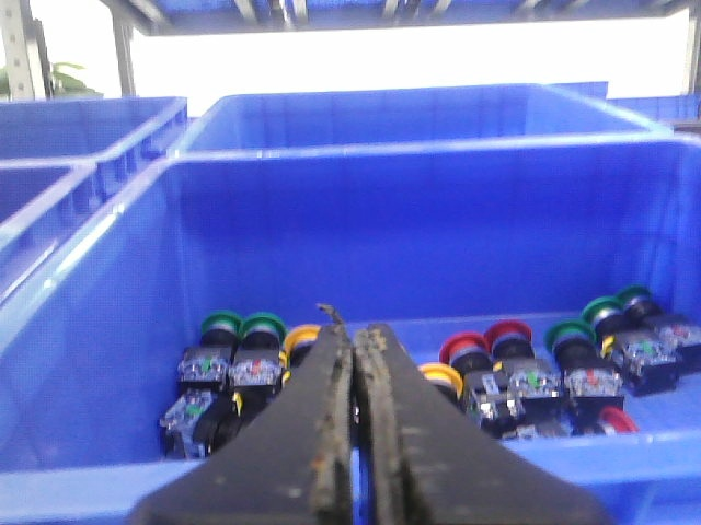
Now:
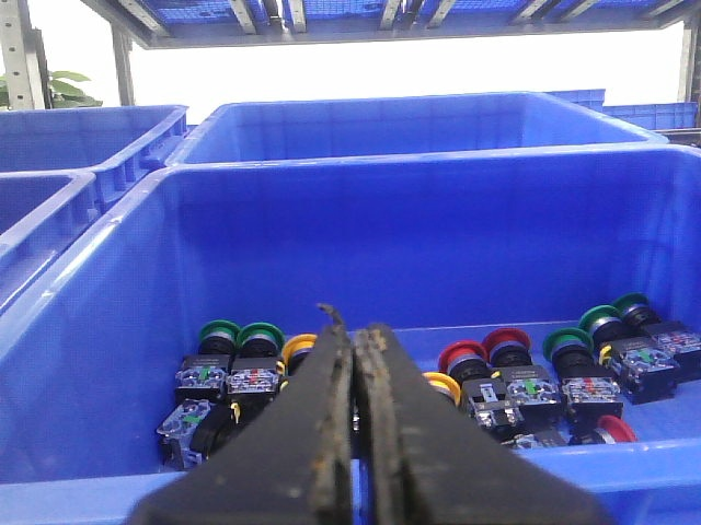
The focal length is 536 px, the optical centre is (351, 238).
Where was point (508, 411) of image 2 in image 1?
[510, 404]
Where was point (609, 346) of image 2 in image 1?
[611, 338]
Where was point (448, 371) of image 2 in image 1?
[450, 363]
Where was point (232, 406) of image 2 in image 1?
[234, 398]
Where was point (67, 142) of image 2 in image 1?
[68, 132]
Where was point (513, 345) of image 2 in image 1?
[515, 337]
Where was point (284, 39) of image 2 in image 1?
[285, 28]
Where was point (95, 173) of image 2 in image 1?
[97, 163]
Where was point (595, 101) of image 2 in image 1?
[598, 93]
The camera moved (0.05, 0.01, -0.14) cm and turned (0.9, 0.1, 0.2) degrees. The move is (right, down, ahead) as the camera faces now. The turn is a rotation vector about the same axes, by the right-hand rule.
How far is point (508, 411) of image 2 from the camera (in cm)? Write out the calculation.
Match in image 1: (510, 404)
Lens distortion: small
Without the rotation = (510, 404) rotated by (-0.9, -0.1, -0.2) degrees = (510, 413)
Shift in x = 510 - 508 = 2 px, too small to triangulate
Depth by eye: about 34.8 cm
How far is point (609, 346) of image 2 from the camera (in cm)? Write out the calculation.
Match in image 1: (611, 338)
Lens distortion: small
Without the rotation = (611, 338) rotated by (-0.9, -0.1, -0.2) degrees = (611, 346)
Shift in x = 611 - 609 = 2 px, too small to triangulate
Depth by eye: about 40.9 cm
